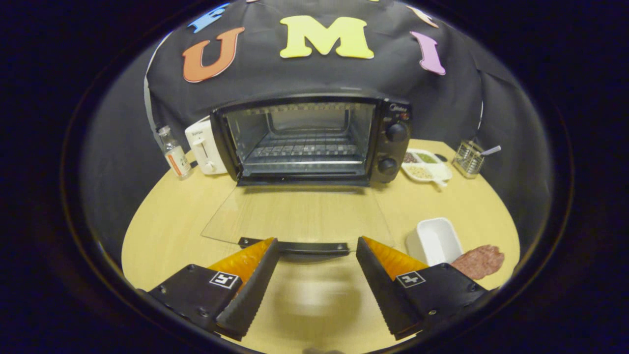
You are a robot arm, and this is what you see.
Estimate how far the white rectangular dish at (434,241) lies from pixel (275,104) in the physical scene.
~35.9 cm
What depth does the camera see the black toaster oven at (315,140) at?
I'd estimate 41.7 cm.
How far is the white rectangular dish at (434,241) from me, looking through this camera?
Maybe 18.7 cm.
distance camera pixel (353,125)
Maybe 39.4 cm.
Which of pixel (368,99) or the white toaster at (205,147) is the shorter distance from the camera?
Pixel (368,99) is closer.
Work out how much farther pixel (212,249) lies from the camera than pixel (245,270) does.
My estimate is 11.5 cm.
